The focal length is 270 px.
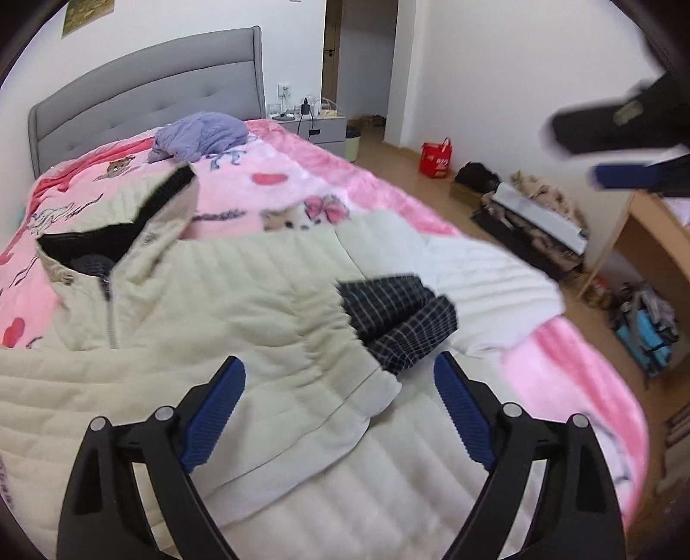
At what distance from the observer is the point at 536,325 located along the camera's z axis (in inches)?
9.30

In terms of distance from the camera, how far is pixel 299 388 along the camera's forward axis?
0.565 ft

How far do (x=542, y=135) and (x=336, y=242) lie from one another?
1.827 m

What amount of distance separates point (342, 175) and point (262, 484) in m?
0.579

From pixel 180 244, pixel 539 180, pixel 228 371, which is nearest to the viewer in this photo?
pixel 228 371

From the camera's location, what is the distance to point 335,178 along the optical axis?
1.788 feet

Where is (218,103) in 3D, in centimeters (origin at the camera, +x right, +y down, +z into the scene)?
(-68.9, -105.7, 109.7)

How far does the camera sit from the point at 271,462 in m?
0.134

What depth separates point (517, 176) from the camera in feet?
3.851

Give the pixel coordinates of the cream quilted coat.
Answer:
(224, 310)

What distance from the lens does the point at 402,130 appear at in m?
2.130

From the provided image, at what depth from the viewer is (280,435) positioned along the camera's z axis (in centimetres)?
14.6

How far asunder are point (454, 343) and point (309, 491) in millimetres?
154

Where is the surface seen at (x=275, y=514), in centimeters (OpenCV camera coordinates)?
(-3.9, 13.3, 11.3)

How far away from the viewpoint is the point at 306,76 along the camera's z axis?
139.6 centimetres

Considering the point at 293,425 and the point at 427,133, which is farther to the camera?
the point at 427,133

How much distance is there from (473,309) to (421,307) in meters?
0.066

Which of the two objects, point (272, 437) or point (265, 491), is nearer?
point (265, 491)
